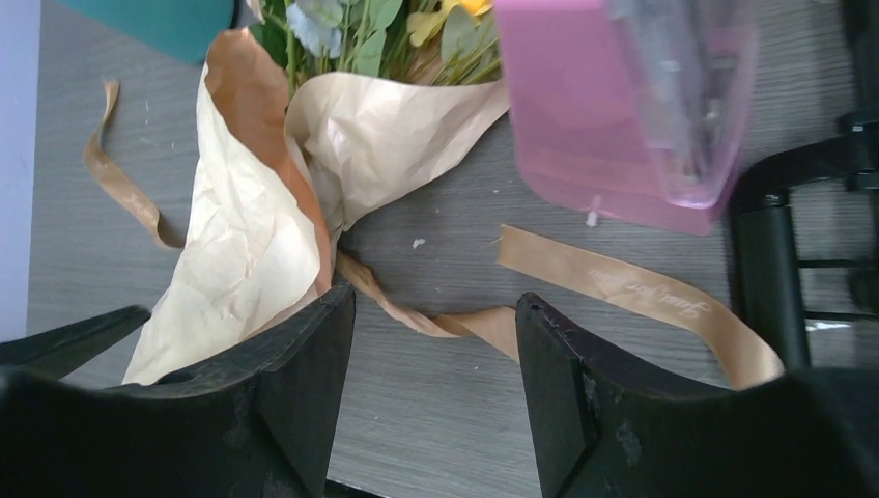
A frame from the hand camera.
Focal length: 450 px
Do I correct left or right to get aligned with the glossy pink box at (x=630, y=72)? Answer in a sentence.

It's right for the glossy pink box.

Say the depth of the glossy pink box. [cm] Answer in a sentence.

Its depth is about 10.6 centimeters.

